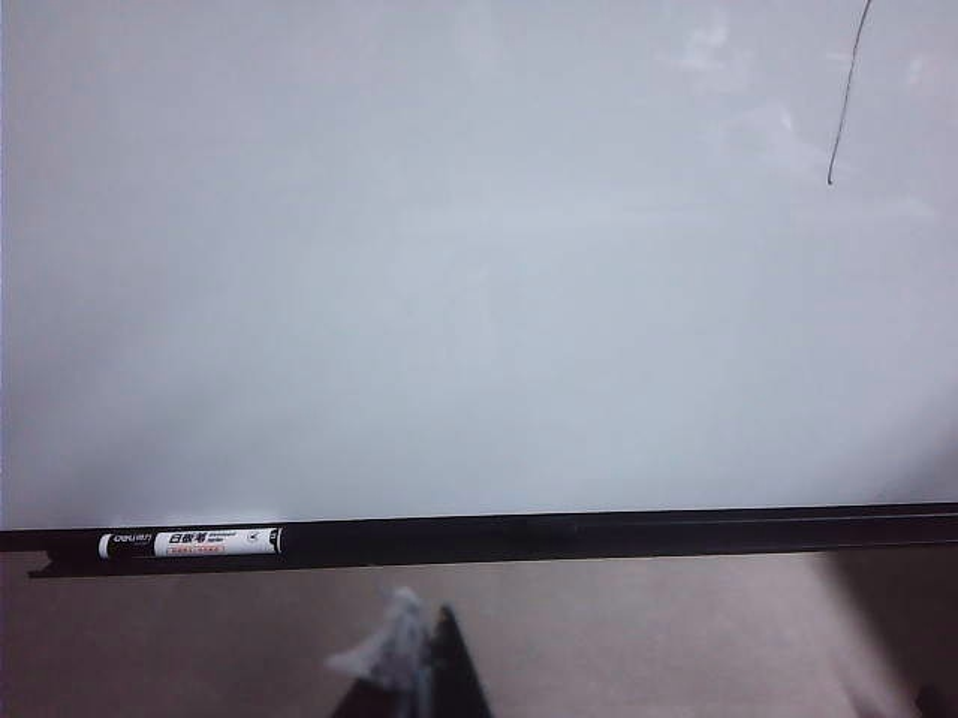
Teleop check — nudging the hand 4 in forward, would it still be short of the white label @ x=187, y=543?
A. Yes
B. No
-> A
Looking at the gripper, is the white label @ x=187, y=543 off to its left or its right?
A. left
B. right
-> A
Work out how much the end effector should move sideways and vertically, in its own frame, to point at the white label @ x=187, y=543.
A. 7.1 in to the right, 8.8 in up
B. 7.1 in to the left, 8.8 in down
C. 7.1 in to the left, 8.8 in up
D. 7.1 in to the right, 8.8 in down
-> B
